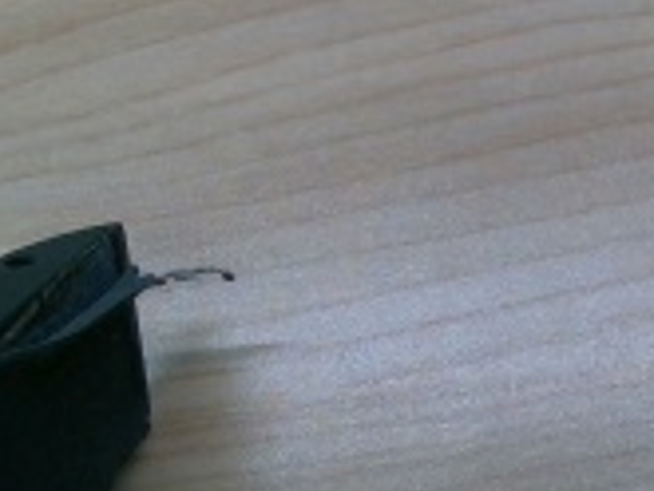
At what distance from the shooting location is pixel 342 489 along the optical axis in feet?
0.309

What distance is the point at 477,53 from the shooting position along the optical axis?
0.375ft

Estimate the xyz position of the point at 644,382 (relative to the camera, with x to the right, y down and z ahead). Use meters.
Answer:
(0.036, 0.016, 0.093)

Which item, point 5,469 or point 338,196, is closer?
point 5,469

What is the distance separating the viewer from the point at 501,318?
0.325 feet

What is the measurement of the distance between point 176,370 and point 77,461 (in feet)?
0.082

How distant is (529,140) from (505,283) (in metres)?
0.020

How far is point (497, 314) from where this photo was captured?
0.099m

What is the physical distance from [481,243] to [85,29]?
0.064 meters

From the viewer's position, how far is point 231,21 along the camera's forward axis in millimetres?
123

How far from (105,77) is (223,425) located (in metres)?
0.052

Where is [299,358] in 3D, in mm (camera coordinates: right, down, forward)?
(-3, 13, 101)

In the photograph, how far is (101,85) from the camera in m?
0.122

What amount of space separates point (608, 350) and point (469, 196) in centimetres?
2.6

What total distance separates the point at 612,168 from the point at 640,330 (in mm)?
22

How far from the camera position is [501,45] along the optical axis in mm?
114

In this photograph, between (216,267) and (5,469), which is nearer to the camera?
(5,469)

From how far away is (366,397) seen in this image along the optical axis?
0.098 m

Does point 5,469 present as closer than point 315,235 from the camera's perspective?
Yes

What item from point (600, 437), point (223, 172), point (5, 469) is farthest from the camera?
point (223, 172)

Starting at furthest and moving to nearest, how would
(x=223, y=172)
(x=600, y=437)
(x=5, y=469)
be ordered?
(x=223, y=172), (x=600, y=437), (x=5, y=469)

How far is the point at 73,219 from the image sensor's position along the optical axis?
0.372 feet

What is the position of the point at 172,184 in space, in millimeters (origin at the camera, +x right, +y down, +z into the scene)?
(-19, -8, 113)
